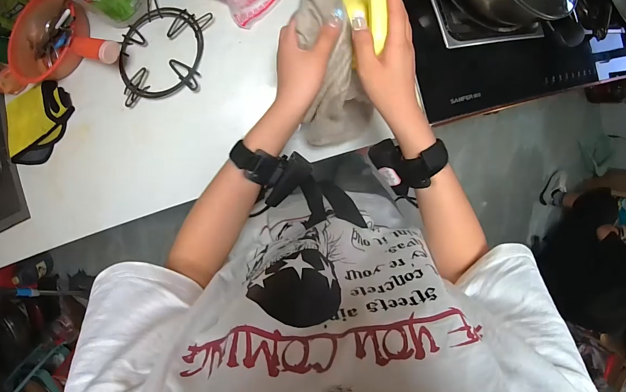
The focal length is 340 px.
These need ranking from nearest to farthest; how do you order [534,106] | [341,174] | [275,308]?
1. [275,308]
2. [341,174]
3. [534,106]

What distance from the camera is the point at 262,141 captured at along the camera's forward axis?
1.192 feet

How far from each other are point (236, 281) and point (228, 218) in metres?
0.068

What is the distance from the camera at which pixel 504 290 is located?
0.278 metres

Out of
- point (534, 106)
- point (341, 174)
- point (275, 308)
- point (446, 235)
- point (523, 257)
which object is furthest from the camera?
point (534, 106)

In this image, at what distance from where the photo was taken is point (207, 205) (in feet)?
1.159

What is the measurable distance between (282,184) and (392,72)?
18.1cm

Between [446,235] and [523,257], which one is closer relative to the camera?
[523,257]

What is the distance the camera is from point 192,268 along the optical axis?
1.157ft

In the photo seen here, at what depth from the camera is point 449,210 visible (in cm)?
35.7

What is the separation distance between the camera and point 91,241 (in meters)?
1.286

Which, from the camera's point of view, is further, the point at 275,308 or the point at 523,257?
the point at 523,257

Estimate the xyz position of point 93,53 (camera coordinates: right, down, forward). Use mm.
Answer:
(-328, -206, 387)

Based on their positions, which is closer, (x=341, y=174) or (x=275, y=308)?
(x=275, y=308)

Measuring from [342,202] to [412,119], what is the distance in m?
0.180

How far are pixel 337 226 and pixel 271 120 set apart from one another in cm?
13.5

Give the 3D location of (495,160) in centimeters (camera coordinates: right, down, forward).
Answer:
(85.7, -16.3, 141.9)

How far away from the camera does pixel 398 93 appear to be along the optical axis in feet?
1.072

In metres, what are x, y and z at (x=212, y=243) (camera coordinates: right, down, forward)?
(-0.108, 0.051, 0.352)

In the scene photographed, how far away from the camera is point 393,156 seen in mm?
393

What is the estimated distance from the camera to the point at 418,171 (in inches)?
13.90

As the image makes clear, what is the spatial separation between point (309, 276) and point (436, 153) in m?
0.185

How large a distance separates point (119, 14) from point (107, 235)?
44.83 inches
